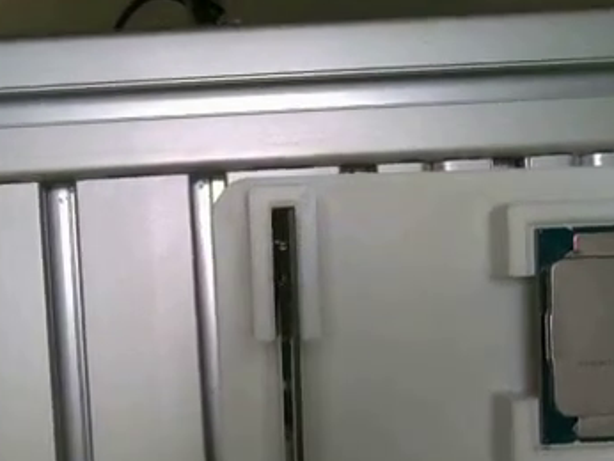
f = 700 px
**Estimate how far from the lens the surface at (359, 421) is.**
17.4 centimetres

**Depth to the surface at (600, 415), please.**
16.7 centimetres

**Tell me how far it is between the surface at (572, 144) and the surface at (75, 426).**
15.1 centimetres

